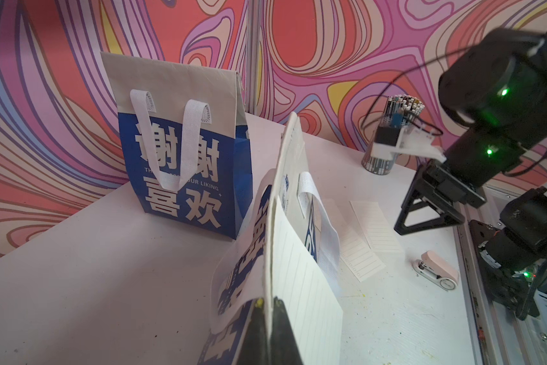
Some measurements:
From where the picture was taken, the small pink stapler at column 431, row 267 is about 15.4 in away.
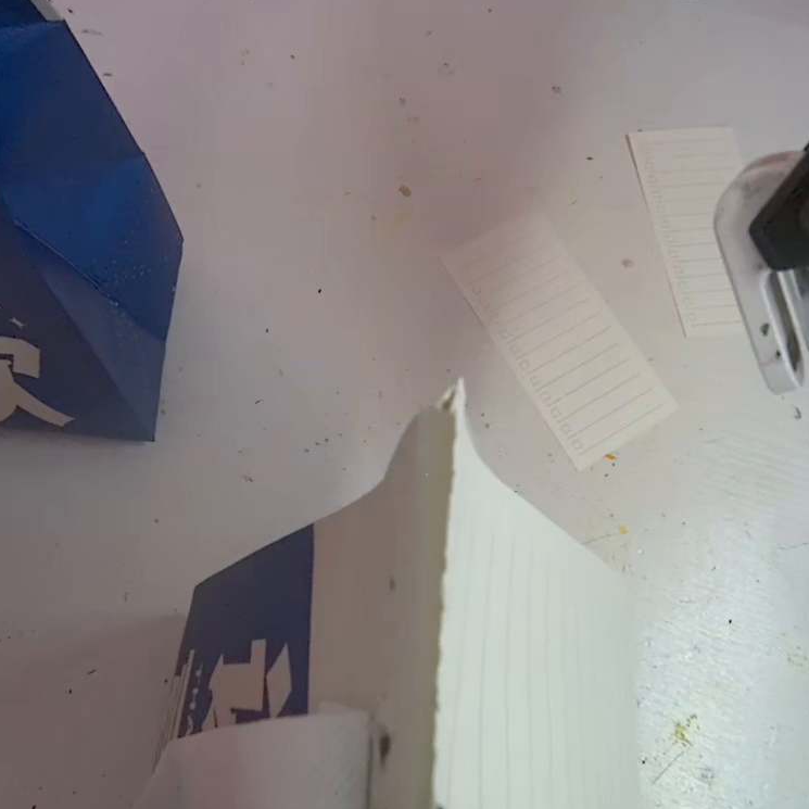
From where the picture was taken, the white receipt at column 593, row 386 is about 15.7 in away.
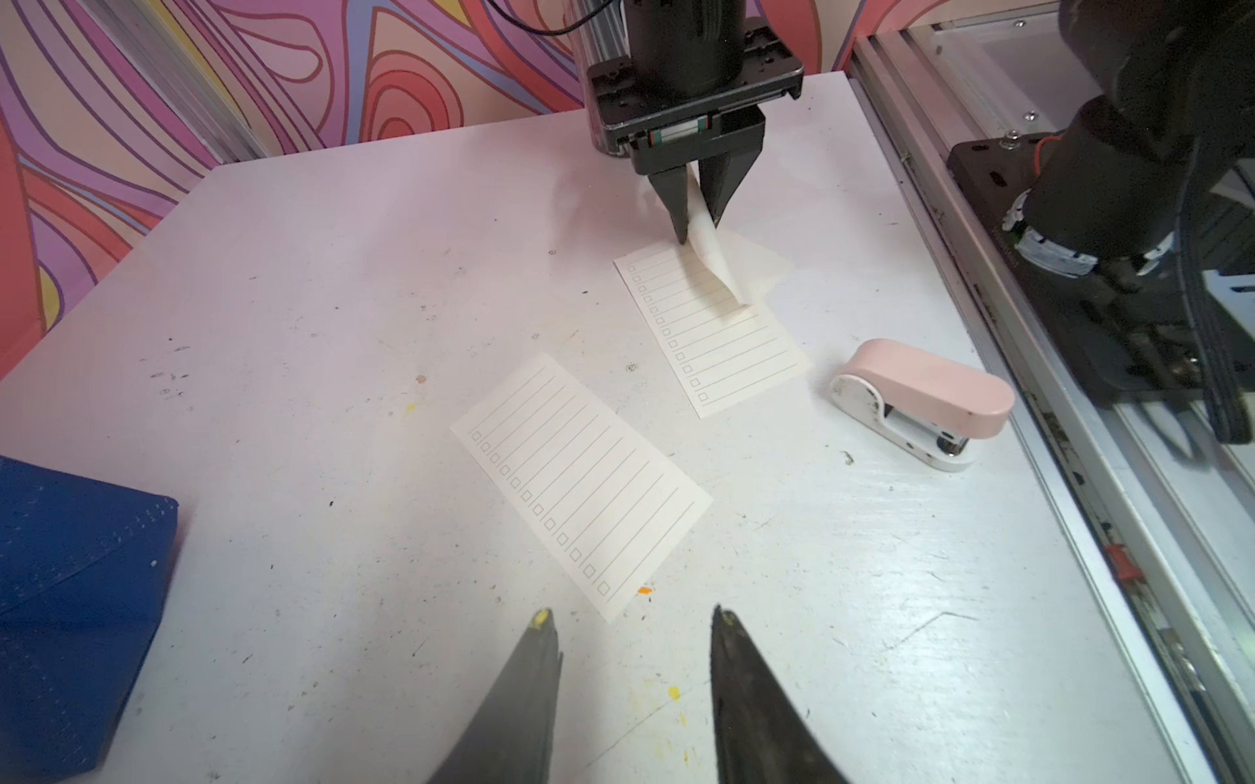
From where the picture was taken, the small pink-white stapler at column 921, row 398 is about 7.3 in away.
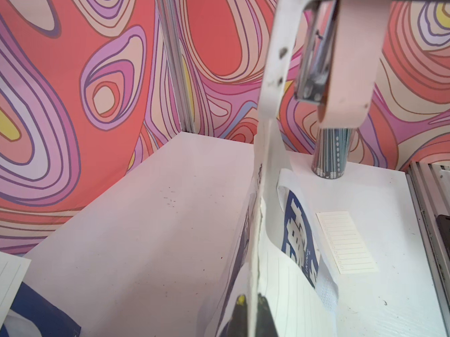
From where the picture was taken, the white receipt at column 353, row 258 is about 16.1 in away.
